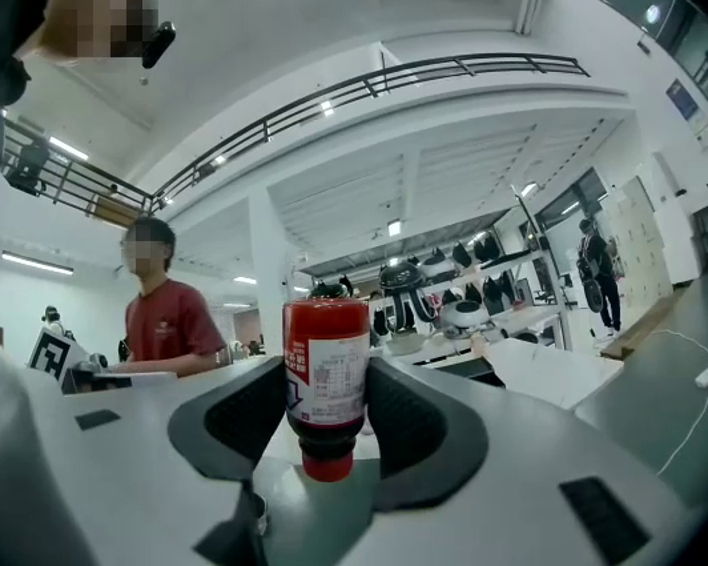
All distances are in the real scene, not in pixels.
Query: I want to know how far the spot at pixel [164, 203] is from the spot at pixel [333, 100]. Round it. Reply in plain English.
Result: distance from the spot at pixel [164, 203] to the spot at pixel [333, 100] is roughly 3.1m
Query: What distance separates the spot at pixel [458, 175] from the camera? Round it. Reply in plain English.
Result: The camera sees the spot at pixel [458, 175] at a depth of 2.6m.
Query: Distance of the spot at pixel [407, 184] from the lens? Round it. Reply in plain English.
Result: The distance between the lens and the spot at pixel [407, 184] is 2.3m.
